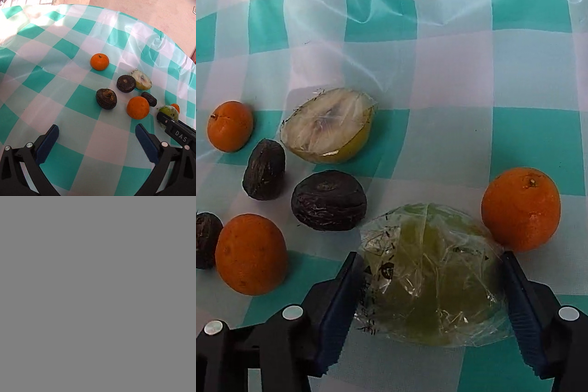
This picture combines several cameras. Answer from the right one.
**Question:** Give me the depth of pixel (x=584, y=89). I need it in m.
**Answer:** 0.139 m

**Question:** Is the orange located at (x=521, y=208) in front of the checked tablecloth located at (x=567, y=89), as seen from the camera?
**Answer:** yes

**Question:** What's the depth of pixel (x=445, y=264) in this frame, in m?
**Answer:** 0.091 m

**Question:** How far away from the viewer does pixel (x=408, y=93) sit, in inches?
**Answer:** 7.6 in

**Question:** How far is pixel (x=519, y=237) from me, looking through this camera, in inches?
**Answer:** 4.3 in

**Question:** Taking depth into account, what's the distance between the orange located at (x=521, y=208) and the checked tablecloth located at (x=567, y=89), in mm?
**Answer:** 99 mm

